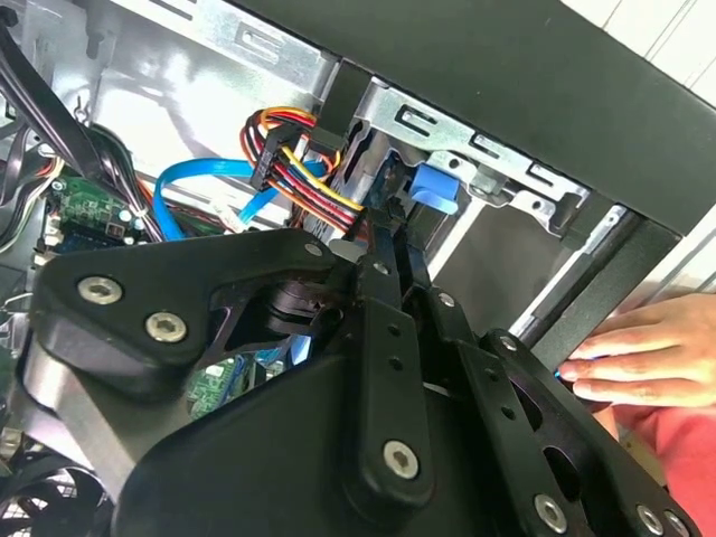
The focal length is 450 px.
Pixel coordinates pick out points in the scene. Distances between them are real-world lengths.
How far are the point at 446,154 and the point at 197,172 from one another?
0.312 feet

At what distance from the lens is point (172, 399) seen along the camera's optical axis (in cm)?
6.9

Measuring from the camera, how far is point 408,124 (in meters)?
0.128

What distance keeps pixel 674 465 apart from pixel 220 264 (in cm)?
73.6

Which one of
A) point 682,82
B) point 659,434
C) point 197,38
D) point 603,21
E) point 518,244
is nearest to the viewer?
point 197,38

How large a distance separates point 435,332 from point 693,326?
1.189 feet

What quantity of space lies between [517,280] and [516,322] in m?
0.038

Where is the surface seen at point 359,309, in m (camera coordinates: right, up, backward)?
(0.001, -0.009, -0.096)

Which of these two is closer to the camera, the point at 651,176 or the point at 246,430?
the point at 246,430

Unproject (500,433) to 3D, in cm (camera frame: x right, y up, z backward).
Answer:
(2.5, -2.9, -7.6)

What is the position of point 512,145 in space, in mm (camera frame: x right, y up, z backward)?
(46, 35, -129)

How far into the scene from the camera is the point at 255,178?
0.501ft

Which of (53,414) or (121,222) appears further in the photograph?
(121,222)

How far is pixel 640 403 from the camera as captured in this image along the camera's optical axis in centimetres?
36.8

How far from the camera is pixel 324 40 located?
111 millimetres

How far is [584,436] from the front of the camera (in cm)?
9.3

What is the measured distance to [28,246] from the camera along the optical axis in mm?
311

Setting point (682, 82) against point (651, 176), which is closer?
point (651, 176)

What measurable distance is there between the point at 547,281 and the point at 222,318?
12.8cm

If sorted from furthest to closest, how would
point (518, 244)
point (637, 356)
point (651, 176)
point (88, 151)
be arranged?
point (637, 356) → point (518, 244) → point (88, 151) → point (651, 176)

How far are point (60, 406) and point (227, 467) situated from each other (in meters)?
0.029

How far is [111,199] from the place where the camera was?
0.948 ft

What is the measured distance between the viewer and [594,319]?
0.168 meters
